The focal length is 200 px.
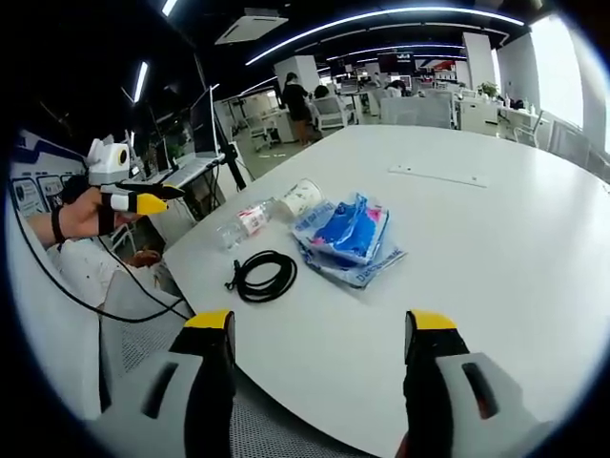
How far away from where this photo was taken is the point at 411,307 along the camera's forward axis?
0.226m

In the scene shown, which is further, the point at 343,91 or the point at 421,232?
the point at 343,91

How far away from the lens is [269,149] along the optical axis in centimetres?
417.7

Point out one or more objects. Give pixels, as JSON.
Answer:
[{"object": "table", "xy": [496, 248]}]

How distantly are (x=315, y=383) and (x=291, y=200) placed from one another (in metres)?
0.338

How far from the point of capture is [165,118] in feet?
12.086

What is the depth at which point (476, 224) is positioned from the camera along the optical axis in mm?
294

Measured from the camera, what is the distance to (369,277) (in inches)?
9.63

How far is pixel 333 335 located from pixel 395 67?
358.2 cm

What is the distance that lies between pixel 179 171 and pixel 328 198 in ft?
2.143

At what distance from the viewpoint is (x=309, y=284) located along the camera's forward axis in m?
0.301

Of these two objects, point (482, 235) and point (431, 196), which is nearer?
point (482, 235)

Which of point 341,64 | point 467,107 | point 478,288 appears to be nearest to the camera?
point 478,288

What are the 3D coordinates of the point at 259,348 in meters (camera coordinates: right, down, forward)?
(-0.074, 0.170, 0.227)

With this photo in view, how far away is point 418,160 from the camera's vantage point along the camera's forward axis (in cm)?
55.3

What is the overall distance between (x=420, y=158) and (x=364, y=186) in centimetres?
25.1

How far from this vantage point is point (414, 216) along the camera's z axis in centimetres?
36.4

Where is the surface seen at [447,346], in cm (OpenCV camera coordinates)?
(5.8, 5.4, 6.1)
